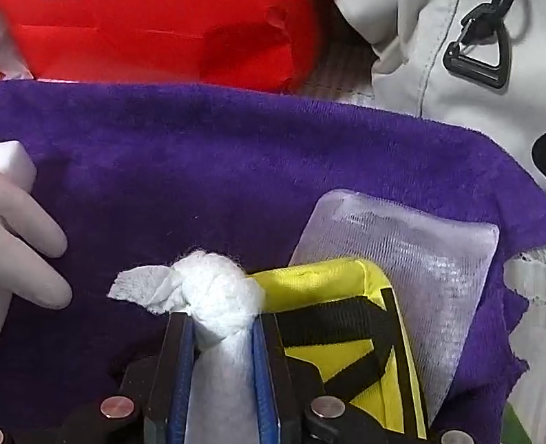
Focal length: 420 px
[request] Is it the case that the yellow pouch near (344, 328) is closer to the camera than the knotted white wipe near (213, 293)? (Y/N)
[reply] N
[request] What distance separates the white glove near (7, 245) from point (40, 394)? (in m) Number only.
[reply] 0.067
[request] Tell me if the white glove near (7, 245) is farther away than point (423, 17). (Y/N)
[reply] N
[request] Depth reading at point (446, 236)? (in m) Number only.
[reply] 0.168
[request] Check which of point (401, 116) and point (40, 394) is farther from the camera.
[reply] point (401, 116)
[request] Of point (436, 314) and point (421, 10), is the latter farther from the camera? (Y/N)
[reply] Y
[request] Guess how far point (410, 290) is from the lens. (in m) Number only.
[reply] 0.159
